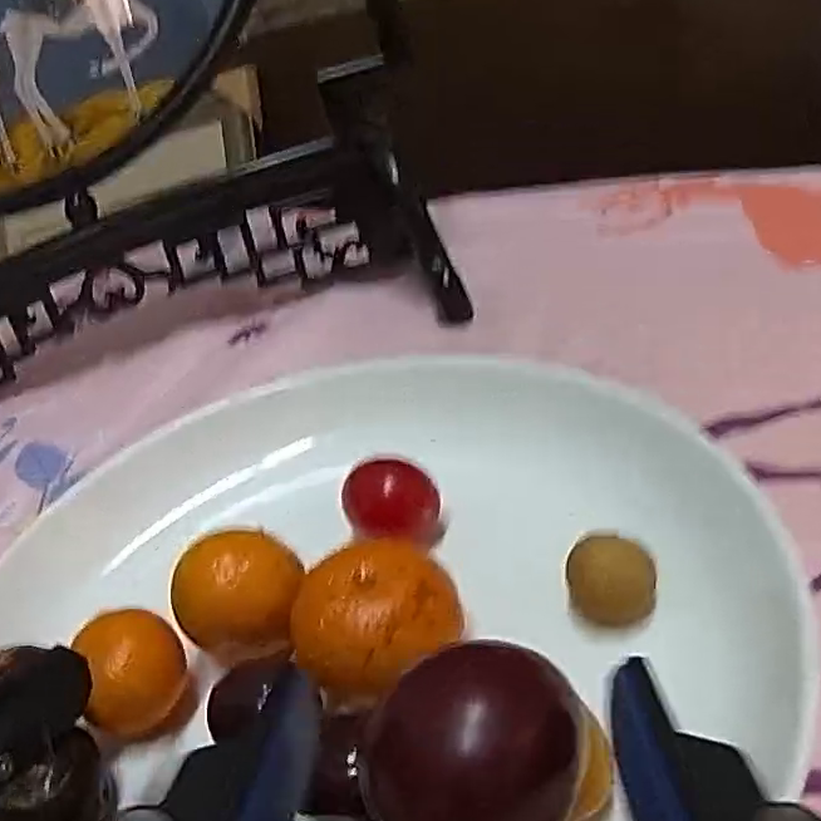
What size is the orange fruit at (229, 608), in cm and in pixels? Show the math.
Actual size ≈ 3.6 cm
Endpoints: (218, 653), (249, 530)
Apparent size = √((249 - 218)² + (653 - 530)²) = 127 px
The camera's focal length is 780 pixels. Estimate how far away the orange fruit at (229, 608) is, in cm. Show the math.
Distance from the camera = focal length × actual size / apparent size = 780 × 3.6 / 127 = 22.1 cm
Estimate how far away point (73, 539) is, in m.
0.254
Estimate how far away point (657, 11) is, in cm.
85.7
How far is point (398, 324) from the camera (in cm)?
40.1
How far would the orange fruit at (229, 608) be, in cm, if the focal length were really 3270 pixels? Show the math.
Distance from the camera = focal length × actual size / apparent size = 3270 × 3.6 / 127 = 92.7 cm
